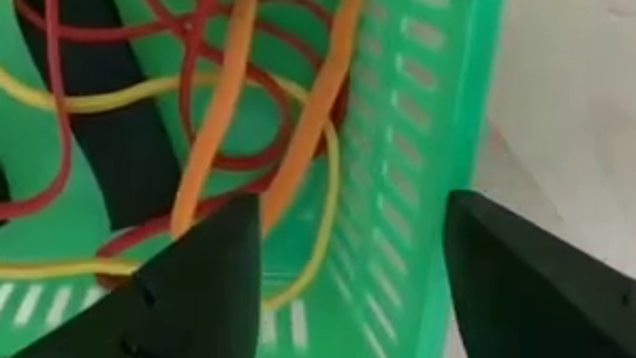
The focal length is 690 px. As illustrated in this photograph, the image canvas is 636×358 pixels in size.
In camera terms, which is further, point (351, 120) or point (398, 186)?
point (351, 120)

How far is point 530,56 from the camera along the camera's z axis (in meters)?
0.146

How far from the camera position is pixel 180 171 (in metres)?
0.160

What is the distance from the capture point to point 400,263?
12.5cm

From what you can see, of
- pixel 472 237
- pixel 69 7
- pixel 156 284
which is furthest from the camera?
pixel 69 7

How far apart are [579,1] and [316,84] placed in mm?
56

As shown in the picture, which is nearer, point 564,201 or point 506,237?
point 506,237

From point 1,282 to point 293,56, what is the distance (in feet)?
0.311

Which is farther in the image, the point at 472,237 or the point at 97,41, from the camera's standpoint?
the point at 97,41

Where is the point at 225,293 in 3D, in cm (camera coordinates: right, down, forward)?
(-1.0, 1.2, 7.6)

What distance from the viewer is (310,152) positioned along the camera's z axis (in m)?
0.147

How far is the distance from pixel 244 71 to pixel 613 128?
78 millimetres

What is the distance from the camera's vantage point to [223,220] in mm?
92

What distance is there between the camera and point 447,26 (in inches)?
4.15

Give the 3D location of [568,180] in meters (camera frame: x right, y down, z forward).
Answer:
(0.054, 0.000, 0.153)

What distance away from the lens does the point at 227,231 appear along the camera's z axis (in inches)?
3.50

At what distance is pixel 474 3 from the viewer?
0.317ft

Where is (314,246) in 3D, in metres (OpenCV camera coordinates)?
(-0.001, 0.015, 0.165)

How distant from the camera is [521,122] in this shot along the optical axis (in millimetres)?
151

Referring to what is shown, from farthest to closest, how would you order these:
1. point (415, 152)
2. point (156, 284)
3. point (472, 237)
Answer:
point (415, 152) > point (472, 237) > point (156, 284)

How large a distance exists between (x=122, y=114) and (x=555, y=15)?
0.096 metres

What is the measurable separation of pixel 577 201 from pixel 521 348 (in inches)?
3.16

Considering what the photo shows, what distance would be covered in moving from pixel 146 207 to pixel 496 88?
8.4cm
